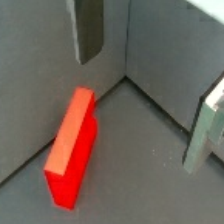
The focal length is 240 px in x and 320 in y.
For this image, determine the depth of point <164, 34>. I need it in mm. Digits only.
385
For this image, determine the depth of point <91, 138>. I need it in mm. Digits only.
339
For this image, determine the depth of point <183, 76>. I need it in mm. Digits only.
362
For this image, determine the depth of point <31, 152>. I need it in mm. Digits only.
336
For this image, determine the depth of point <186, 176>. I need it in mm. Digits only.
321
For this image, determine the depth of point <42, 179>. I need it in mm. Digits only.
324
